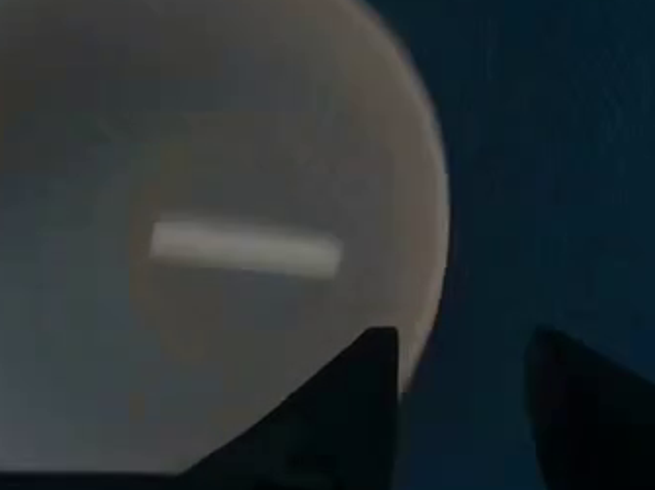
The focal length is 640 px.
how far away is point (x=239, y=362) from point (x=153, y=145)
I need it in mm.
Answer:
~90 mm
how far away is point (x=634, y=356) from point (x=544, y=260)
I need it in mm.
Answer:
~45 mm
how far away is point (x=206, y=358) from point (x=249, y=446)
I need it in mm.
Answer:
~182 mm
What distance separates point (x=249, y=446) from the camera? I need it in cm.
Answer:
~6.6 cm
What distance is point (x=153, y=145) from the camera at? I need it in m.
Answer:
~0.257 m
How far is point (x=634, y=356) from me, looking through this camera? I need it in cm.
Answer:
~20.6 cm
